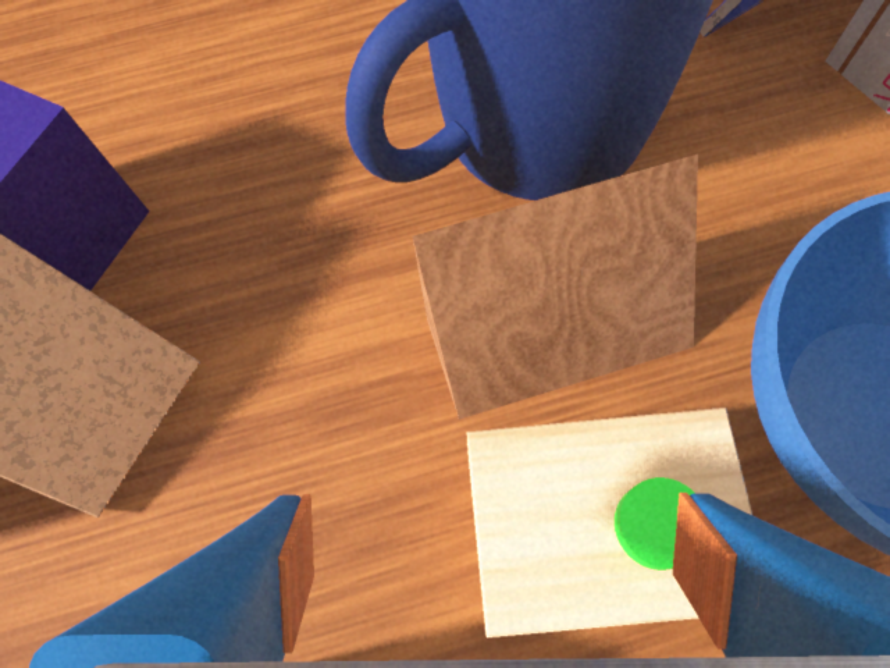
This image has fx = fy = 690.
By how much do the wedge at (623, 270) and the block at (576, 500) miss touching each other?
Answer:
1.0 cm.
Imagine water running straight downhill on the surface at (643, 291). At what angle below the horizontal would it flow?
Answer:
58°.
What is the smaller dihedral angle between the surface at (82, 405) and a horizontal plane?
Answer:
51°.
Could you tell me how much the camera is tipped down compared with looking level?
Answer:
68°.
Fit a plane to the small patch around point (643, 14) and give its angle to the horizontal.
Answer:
90°.
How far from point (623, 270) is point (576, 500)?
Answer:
6.3 cm.
